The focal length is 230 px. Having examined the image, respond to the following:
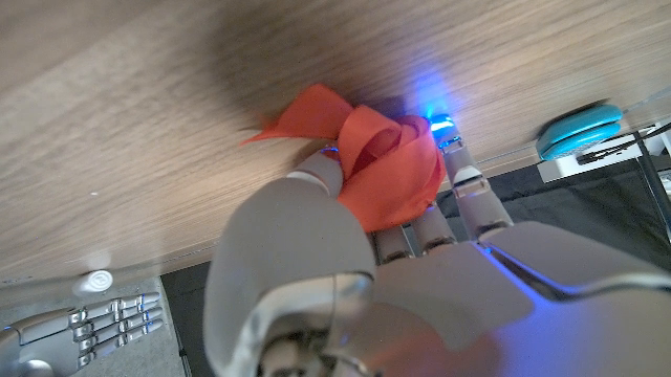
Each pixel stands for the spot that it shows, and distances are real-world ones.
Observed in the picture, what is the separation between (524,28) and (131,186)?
8.38 inches

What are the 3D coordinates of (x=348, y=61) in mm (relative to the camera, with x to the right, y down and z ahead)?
(5, -49, 88)

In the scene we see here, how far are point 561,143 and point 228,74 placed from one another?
0.998 ft

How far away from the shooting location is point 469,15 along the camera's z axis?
0.082m

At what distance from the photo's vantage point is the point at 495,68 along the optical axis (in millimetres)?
118

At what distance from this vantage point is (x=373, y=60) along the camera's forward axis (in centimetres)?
9.1

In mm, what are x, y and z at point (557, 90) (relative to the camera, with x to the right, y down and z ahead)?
(156, -71, 164)

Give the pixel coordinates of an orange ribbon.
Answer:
(385, 157)

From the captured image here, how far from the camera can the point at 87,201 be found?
5.63 inches

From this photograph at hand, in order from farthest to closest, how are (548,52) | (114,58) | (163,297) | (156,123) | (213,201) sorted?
(163,297) → (213,201) → (548,52) → (156,123) → (114,58)

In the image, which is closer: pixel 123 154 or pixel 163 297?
pixel 123 154

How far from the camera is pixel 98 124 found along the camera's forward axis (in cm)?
8.7

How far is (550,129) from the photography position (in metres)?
0.236

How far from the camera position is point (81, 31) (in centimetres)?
5.7

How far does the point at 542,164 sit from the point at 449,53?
623mm

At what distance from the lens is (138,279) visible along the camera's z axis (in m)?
0.727

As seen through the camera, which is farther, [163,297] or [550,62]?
[163,297]

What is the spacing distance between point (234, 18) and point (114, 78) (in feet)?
0.138
